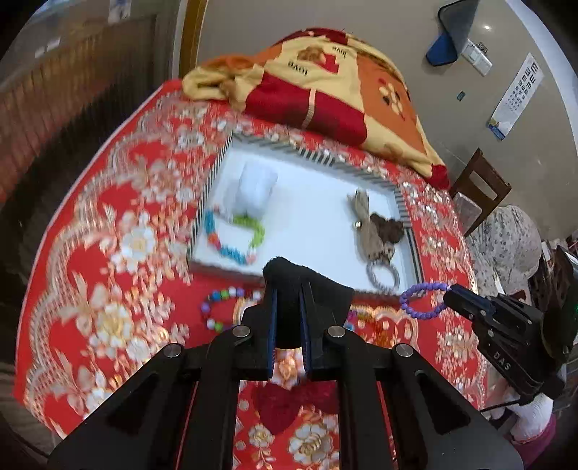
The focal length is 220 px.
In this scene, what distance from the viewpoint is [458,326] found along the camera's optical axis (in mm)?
323

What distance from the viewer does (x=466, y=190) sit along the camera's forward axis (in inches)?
32.01

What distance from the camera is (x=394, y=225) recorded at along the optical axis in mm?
346

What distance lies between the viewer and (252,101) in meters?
0.39

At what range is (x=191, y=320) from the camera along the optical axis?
21.1 centimetres

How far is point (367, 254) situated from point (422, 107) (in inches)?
32.40

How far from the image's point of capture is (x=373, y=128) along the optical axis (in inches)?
17.96

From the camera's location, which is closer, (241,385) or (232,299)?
(241,385)

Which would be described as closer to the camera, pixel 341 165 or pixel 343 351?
pixel 343 351

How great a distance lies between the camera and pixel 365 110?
466 mm

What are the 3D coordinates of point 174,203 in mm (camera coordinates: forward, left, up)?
(271, 150, 45)

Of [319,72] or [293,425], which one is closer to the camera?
[293,425]

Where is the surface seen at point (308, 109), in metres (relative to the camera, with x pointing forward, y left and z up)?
(0.410, -0.047, 0.266)

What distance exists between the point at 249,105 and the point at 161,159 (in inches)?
8.61

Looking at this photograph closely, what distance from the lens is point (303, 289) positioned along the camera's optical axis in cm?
11.2

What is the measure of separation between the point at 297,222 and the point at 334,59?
0.56 m

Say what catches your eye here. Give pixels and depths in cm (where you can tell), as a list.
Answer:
- black cloth pouch (328, 294): 12.7 cm
- wooden chair (480, 188)
- multicoloured bead bracelet (220, 307)

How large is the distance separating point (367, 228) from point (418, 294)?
128 millimetres
